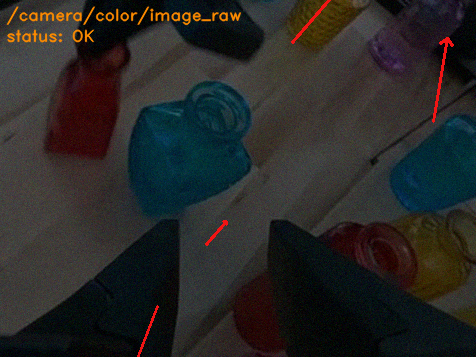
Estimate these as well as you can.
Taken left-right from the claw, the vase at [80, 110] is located 8.9 cm to the left.
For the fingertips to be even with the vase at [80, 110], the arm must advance 24.8 cm.
